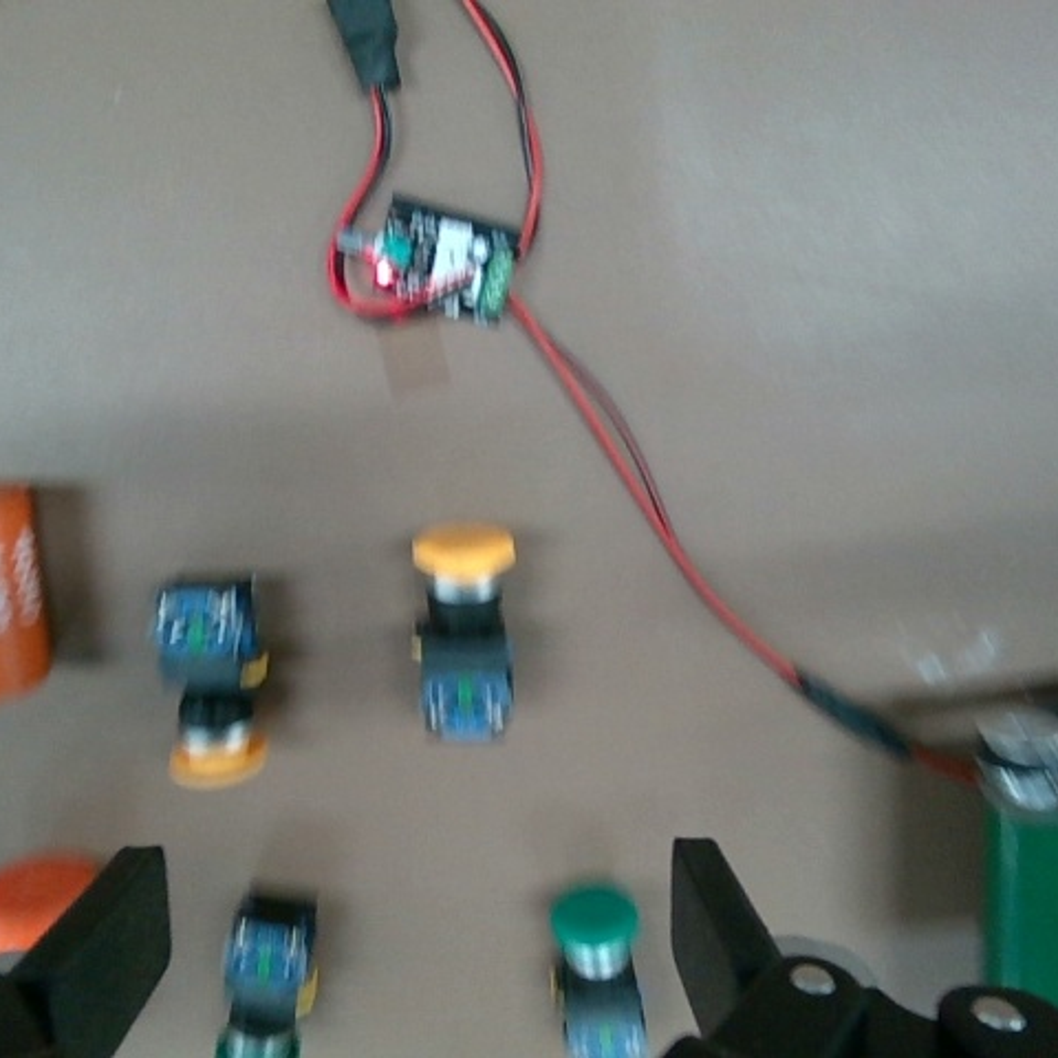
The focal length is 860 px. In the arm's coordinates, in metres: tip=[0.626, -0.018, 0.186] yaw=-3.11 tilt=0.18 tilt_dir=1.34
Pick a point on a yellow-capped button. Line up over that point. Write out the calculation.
Yellow-capped button: at (463, 552)
Spot straight below the gripper: (470, 593)
Gap right in the picture ≈ -0.003 m
Gap up in the picture ≈ 0.015 m
Picture right, in the arm's axes = (cos(yaw), sin(yaw)) = (cos(-3.11), sin(-3.11)) = (-1.000, -0.032)
Picture up, in the arm's axes = (-sin(yaw), cos(yaw)) = (0.032, -1.000)
Move = gap right × picture right + gap up × picture up = -0.003 × (-1.000, -0.032) + 0.015 × (0.032, -1.000) = (0.003, -0.015) m
Goal = tip + move = (0.626, -0.018) + (0.003, -0.015) = (0.629, -0.033) m
Distance to move = √(0.003² + (-0.015)²) = 0.015 m
Lined up already (within 0.02 m)? 0.015 < 0.02, so yes
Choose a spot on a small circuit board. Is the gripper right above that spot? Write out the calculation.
Small circuit board: at (444, 258)
Spot straight below the gripper: (470, 593)
Gap right in the picture ≈ -0.008 m
Gap up in the picture ≈ 0.121 m
Picture right, in the arm's axes = (cos(yaw), sin(yaw)) = (cos(-3.11), sin(-3.11)) = (-1.000, -0.032)
Picture up, in the arm's axes = (-sin(yaw), cos(yaw)) = (0.032, -1.000)
Move = gap right × picture right + gap up × picture up = -0.008 × (-1.000, -0.032) + 0.121 × (0.032, -1.000) = (0.012, -0.121) m
Goal = tip + move = (0.626, -0.018) + (0.012, -0.121) = (0.638, -0.139) m
Distance to move = √(0.012² + (-0.121)²) = 0.122 m
Lined up (within 0.02 m)? 0.122 ≥ 0.02, so no
